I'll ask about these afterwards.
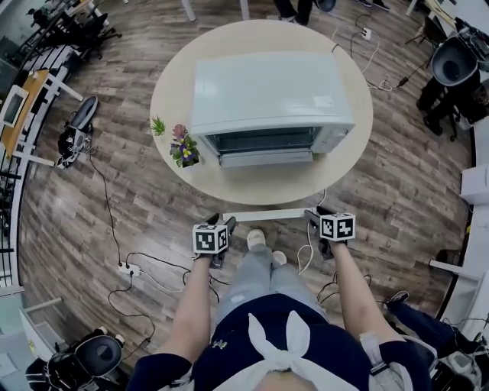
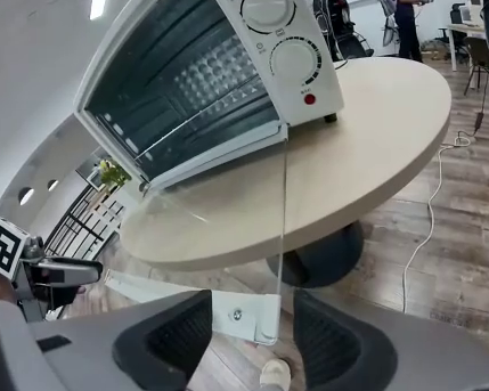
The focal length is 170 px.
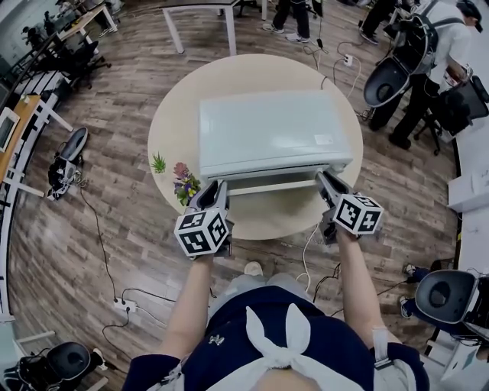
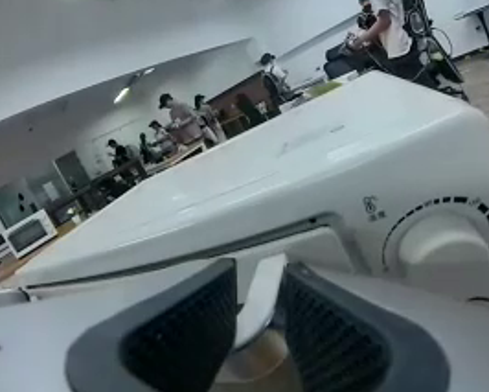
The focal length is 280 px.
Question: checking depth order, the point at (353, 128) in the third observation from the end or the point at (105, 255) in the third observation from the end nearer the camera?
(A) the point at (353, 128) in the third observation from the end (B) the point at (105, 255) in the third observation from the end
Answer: A

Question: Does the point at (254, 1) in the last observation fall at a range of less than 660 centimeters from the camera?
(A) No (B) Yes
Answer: B

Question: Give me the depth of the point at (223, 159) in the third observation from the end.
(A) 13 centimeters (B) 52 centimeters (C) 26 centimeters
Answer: C

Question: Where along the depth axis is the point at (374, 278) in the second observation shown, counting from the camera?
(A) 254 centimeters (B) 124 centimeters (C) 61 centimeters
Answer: C

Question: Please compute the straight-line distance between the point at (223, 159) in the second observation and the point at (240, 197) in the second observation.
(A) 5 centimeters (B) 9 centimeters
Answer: B

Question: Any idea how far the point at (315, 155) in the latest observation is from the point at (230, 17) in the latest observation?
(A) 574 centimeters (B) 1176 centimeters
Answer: A

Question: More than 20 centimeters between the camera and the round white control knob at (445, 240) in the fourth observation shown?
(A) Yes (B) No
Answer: B

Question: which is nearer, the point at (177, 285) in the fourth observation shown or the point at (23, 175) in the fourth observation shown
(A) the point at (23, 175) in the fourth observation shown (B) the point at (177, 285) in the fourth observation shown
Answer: B

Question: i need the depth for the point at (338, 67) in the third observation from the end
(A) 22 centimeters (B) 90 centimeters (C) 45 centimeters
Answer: C

